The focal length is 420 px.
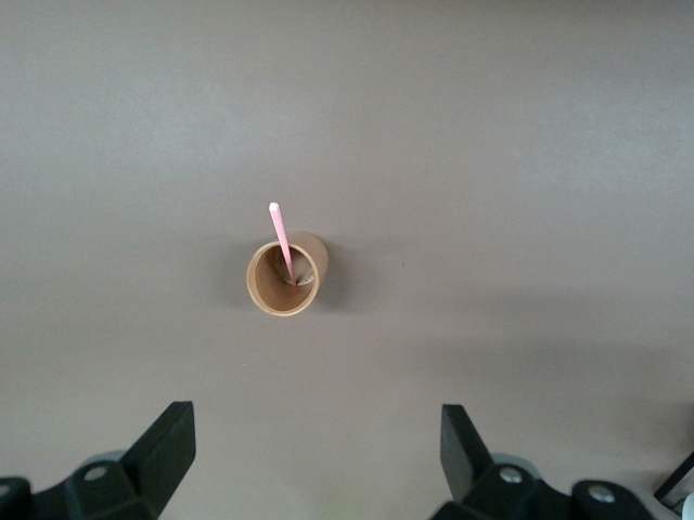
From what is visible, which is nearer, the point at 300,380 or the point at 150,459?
the point at 150,459

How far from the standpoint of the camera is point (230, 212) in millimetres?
571

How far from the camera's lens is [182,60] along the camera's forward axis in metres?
0.538

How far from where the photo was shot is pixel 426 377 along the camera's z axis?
1.979ft

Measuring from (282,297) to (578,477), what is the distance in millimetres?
521

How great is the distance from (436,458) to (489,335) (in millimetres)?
207

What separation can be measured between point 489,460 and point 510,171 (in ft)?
1.629

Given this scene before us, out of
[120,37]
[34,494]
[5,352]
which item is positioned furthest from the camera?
[5,352]

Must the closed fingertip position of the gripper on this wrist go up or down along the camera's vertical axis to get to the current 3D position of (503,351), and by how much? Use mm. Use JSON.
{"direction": "down", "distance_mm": 68}

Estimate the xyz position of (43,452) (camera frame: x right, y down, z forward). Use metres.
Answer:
(-0.477, 0.297, 0.648)

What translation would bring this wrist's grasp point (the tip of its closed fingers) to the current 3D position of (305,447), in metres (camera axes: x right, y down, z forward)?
(-0.056, 0.222, 0.467)

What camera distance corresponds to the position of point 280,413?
2.040 feet

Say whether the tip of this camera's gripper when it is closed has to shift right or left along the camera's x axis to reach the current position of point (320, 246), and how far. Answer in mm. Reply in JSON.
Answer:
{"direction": "left", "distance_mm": 28}

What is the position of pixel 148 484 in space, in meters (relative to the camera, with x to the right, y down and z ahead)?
(-0.056, 0.062, 0.115)

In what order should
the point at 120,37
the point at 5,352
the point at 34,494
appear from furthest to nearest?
the point at 5,352
the point at 120,37
the point at 34,494

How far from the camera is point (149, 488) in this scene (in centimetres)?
11.6

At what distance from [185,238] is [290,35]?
30.1 cm

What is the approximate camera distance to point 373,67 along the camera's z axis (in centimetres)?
53.1

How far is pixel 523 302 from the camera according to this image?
0.578 meters

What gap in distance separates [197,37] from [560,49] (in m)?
0.458

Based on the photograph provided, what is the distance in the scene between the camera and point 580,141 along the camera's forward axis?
1.764 feet

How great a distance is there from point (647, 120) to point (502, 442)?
0.482 meters

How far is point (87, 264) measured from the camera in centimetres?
59.2

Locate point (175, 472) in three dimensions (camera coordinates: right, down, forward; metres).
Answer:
(-0.056, 0.068, 0.133)

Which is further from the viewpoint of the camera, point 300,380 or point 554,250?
point 300,380

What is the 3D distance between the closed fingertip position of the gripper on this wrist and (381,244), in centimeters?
41.9

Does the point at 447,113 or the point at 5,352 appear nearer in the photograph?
the point at 447,113
